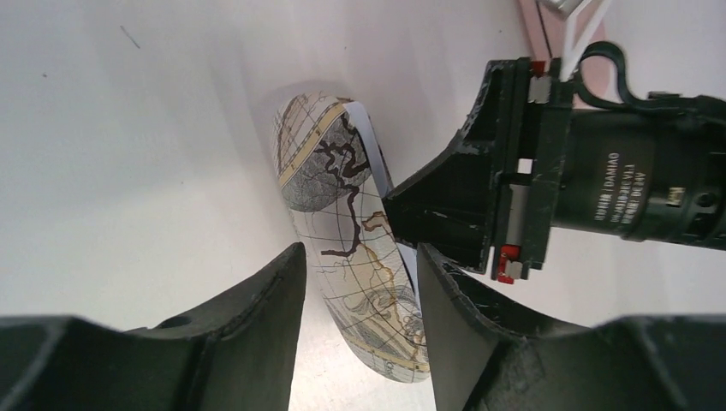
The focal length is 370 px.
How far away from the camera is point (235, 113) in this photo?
21.3cm

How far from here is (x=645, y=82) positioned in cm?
37.1

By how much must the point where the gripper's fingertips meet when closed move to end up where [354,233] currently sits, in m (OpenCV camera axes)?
(-0.003, -0.006, 0.026)

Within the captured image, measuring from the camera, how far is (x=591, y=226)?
160 millimetres

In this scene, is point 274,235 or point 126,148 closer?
point 126,148

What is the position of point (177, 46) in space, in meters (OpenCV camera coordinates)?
(-0.103, -0.089, 0.200)

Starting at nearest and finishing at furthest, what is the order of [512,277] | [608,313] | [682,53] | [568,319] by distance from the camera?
[512,277] → [568,319] → [608,313] → [682,53]

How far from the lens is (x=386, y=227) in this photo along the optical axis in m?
0.177

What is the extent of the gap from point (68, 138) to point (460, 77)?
246 mm

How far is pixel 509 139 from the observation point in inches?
6.16

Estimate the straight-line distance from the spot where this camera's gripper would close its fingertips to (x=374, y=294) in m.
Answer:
0.037

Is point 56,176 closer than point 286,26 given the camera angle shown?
Yes

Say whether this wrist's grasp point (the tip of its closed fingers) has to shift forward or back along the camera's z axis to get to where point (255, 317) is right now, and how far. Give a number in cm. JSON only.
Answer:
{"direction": "back", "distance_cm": 7.2}

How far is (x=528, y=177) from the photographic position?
0.522ft

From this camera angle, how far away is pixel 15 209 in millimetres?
175

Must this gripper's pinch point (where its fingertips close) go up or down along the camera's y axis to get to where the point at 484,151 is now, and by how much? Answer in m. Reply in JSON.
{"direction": "up", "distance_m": 0.043}

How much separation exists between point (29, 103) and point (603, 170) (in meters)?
0.261

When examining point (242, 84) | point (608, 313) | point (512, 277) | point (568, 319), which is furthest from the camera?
point (608, 313)

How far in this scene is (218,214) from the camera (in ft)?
0.694

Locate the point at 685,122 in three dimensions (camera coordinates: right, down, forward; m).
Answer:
(0.123, -0.033, 0.141)

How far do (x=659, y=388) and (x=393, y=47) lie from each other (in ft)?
0.837

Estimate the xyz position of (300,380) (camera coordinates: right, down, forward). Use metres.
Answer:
(-0.042, 0.110, 0.236)

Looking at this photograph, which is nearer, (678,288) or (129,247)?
(129,247)

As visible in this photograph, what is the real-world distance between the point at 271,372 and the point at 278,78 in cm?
18.0

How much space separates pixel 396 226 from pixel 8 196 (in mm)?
191

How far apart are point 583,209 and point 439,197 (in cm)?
6.5

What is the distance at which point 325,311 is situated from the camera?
24.1 centimetres
